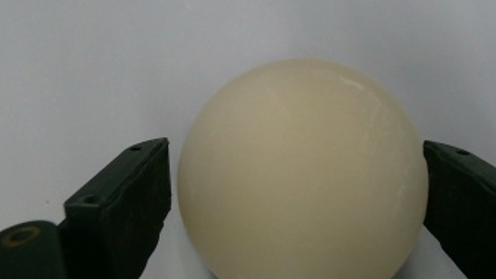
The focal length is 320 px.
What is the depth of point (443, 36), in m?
0.116
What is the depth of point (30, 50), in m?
0.123
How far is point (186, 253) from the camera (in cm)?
11.1
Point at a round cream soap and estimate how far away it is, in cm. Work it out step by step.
Position in the image: (303, 179)
Opposite edges: (179, 183), (427, 183)
Size in the image = 427 - 179 = 248 px
Real size: about 6.2 cm
Distance from the camera = focal length * real size / size in the image = 320 * 6.2 / 248 = 8.0 cm
